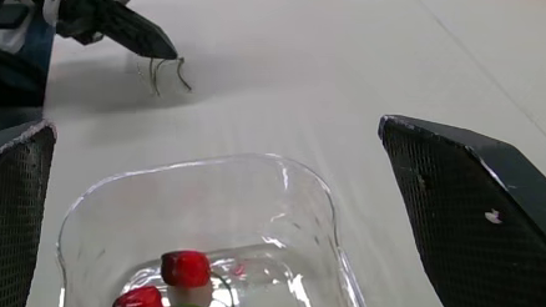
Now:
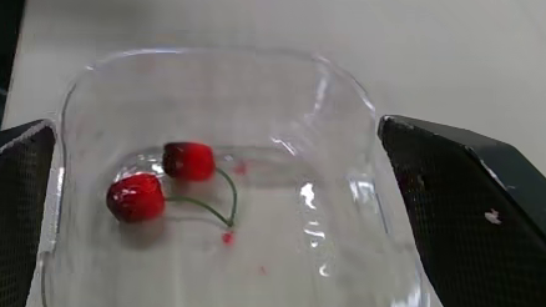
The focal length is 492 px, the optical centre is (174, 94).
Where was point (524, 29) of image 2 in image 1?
[492, 96]
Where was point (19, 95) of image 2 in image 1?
hidden
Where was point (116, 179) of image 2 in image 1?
[120, 294]
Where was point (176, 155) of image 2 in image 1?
[171, 264]
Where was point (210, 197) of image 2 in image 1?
[209, 301]
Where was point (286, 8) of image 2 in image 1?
[266, 112]
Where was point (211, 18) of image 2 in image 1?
[199, 132]
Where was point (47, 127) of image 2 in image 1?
on the gripper
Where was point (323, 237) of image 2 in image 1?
out of view
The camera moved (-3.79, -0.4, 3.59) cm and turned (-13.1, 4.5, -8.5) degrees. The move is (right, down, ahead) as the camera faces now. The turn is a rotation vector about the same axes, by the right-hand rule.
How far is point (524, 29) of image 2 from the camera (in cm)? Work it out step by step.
Same point in image 1: (492, 96)
Lens distortion: too large to triangulate
Depth ≈ 37.5 cm
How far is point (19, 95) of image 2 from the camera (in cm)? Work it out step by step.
Same point in image 1: hidden, so can't triangulate
Depth ≈ 34.0 cm
